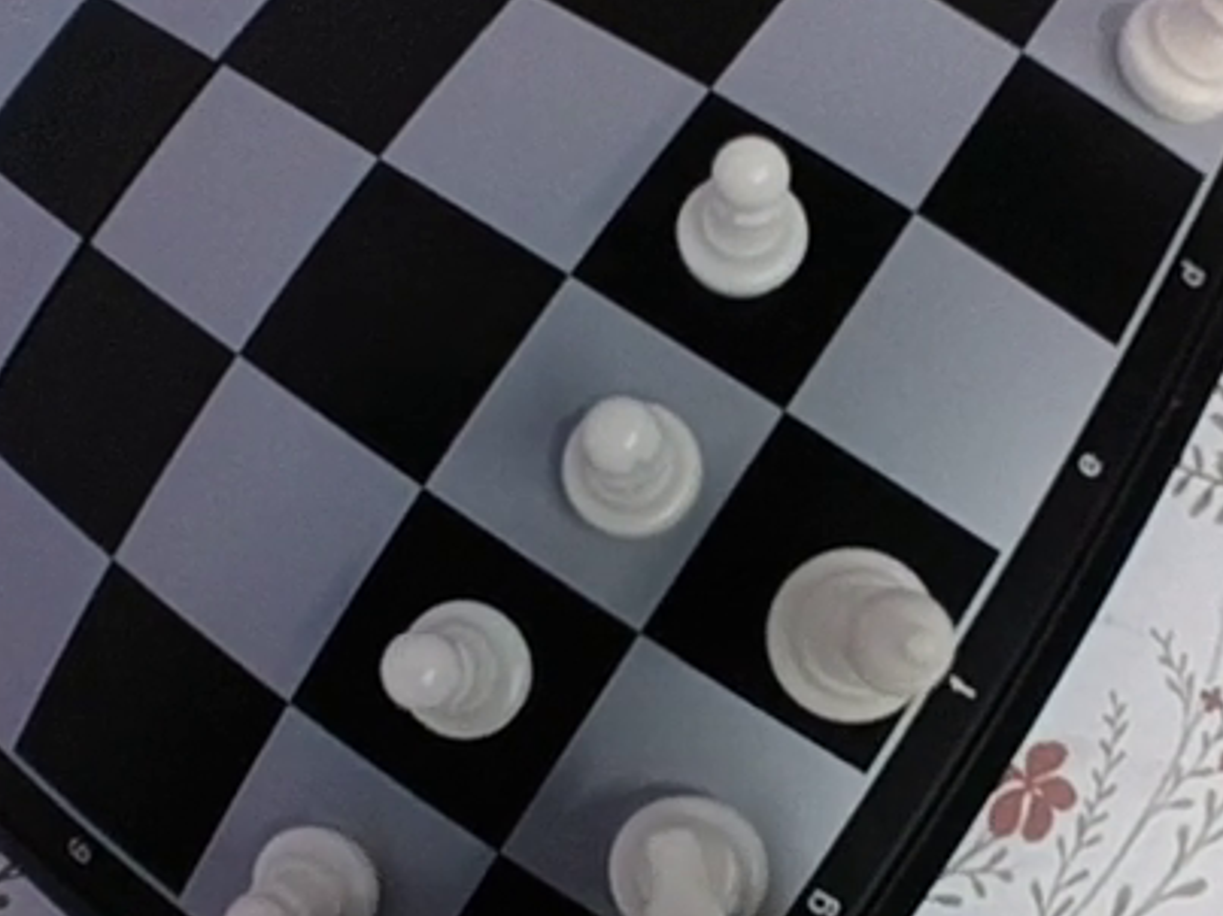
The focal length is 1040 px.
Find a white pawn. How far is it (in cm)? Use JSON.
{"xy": [738, 225], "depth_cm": 11.7}
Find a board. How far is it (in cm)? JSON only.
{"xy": [241, 238], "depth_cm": 12.2}
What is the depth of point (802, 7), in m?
0.131
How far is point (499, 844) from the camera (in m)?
0.115
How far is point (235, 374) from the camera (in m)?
0.119
